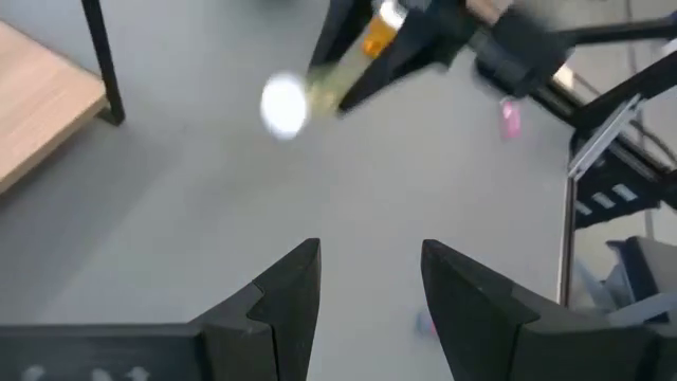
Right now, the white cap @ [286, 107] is 3 inches from the gripper tips.
